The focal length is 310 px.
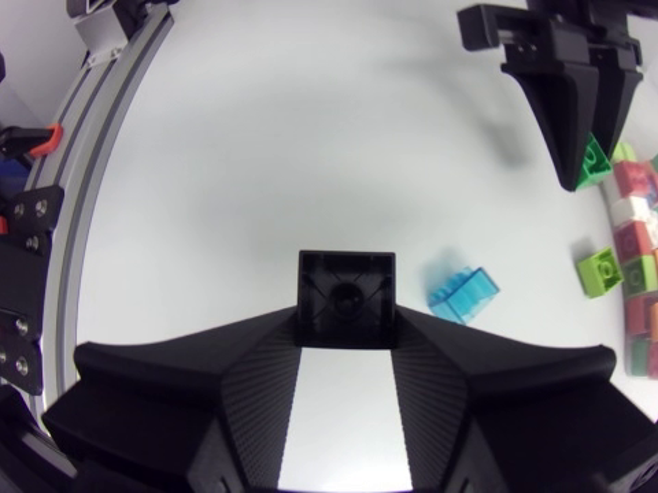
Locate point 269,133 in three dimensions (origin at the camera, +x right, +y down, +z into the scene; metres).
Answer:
(-0.047, -0.087, 0.229)

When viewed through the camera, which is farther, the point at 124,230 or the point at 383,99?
the point at 383,99

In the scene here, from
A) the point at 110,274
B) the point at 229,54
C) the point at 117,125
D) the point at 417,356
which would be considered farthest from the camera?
the point at 229,54

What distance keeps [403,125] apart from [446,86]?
0.072 meters

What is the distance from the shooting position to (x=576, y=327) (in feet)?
0.581

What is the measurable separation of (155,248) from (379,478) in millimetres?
215

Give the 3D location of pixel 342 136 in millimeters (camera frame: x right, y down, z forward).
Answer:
(9, -84, 228)

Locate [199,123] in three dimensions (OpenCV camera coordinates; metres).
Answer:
(-0.112, -0.102, 0.234)

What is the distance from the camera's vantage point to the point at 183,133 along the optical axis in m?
0.232

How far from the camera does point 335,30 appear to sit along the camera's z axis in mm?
275

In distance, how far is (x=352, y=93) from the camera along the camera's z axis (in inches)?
9.54

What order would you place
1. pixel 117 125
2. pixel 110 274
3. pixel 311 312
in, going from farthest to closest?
pixel 117 125, pixel 110 274, pixel 311 312

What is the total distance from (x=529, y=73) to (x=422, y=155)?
0.364 ft

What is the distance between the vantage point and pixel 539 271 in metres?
0.192

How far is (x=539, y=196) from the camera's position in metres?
0.212

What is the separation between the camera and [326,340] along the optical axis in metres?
0.093

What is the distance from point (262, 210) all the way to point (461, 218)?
139mm

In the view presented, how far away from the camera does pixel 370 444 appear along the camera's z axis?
0.527ft

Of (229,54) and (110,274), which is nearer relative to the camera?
(110,274)

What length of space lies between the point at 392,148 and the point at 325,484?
23.9 cm

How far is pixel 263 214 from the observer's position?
0.681 feet

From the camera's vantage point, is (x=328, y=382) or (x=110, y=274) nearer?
(x=328, y=382)

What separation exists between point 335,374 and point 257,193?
0.130m
